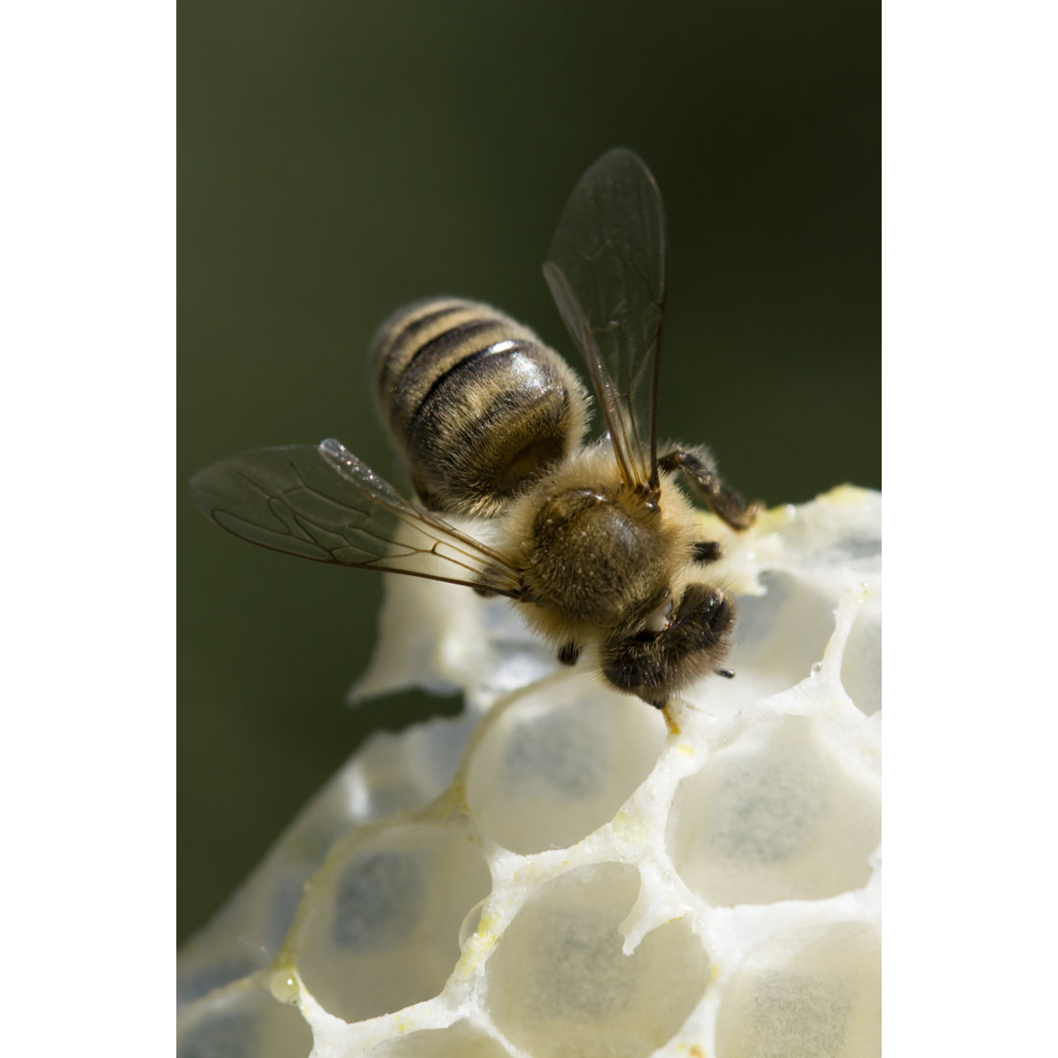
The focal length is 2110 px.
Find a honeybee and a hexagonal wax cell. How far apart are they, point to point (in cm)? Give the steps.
Honeybee: pixel (526, 461), depth ≈ 5.8 cm
Hexagonal wax cell: pixel (775, 818), depth ≈ 5.1 cm
Difference in the image plane ≈ 1.1 cm
Depth difference = 5.8 − 5.1 = 0.7 cm
Straight-line distance = √(difference in the image plane² + depth difference²) = √(1.1² + 0.7²) = 1.3 cm
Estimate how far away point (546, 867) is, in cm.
5.0
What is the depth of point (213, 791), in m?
0.062
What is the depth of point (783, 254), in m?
0.071
